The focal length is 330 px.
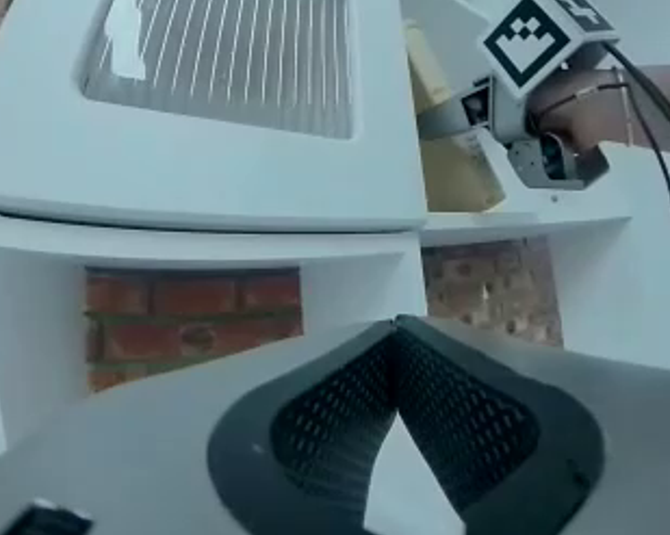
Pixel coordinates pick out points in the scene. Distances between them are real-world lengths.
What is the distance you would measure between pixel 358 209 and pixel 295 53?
127mm

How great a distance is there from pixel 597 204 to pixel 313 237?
61.8cm

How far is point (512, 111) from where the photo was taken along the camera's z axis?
0.209 m

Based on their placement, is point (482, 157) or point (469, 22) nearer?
point (482, 157)

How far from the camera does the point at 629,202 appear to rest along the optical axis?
1.883 ft

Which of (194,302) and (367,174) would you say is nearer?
(367,174)

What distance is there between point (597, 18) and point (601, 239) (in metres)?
0.698

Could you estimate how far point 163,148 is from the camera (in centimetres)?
16.7

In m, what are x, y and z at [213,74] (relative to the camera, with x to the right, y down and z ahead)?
(-0.084, -0.117, 0.184)

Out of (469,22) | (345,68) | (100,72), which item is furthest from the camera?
(469,22)

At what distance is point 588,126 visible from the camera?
7.18 inches

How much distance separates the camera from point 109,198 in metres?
0.156

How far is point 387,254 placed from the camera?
269 millimetres

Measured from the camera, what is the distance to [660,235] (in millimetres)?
531

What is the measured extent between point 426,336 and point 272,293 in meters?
0.437

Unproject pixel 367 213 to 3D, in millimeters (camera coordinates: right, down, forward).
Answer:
(22, -36, 223)

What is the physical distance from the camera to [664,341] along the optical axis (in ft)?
1.835

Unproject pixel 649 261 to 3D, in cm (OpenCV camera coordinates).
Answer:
(70.5, 4.2, 56.4)

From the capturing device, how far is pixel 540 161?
218mm

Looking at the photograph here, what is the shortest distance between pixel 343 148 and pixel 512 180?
49.3 cm

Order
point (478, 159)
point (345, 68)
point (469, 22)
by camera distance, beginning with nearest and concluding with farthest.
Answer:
point (345, 68) < point (478, 159) < point (469, 22)

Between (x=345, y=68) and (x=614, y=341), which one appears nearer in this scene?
(x=345, y=68)

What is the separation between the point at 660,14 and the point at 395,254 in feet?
4.220
